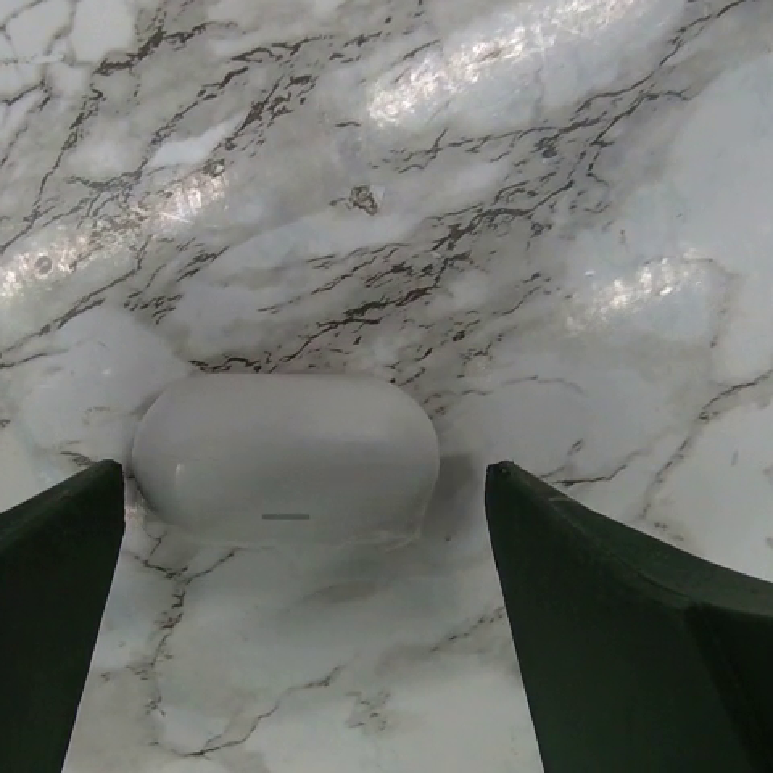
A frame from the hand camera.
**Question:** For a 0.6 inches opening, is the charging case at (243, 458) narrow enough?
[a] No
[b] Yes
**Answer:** a

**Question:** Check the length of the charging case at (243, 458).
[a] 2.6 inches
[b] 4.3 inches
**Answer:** a

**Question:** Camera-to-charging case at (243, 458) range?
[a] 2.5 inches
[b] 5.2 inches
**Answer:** b

